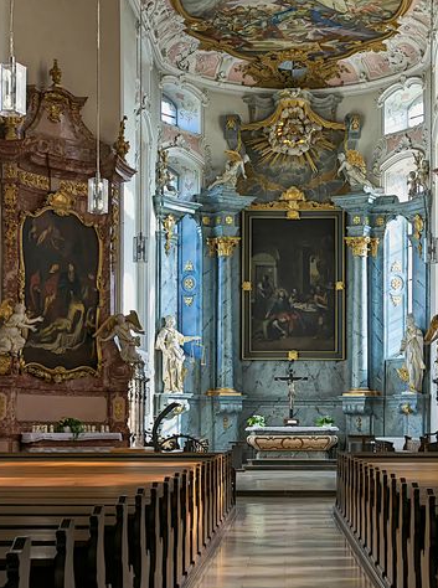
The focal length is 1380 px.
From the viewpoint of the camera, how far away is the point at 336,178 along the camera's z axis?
100 feet

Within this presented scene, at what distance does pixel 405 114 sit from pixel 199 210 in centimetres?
492

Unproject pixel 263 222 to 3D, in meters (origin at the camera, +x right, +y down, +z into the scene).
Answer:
(0.99, -1.58, 30.63)

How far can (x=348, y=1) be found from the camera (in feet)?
82.7

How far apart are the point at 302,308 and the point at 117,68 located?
11.9 meters

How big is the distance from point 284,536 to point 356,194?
16.3 meters

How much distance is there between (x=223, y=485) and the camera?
54.6 ft

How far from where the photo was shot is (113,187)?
1937cm

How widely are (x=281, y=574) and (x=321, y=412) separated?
1908 cm

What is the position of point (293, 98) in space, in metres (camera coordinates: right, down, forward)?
(1.61, -4.25, 29.87)

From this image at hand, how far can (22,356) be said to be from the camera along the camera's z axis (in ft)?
58.7

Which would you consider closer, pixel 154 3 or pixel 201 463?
pixel 201 463

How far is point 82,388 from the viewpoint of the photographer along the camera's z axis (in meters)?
18.5

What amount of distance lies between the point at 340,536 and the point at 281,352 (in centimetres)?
1587

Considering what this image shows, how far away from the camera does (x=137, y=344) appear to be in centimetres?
1915

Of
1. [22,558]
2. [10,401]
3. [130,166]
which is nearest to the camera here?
[22,558]

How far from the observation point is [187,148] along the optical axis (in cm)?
2936

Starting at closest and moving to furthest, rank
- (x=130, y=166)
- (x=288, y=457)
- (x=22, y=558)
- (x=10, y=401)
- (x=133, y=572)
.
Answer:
(x=22, y=558)
(x=133, y=572)
(x=10, y=401)
(x=130, y=166)
(x=288, y=457)

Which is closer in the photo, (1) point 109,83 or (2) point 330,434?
(1) point 109,83

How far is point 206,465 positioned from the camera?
13.6m

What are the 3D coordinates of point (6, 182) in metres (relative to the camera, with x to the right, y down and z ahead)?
(-2.65, -1.39, 17.38)

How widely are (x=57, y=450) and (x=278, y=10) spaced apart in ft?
39.1

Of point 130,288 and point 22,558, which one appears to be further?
point 130,288
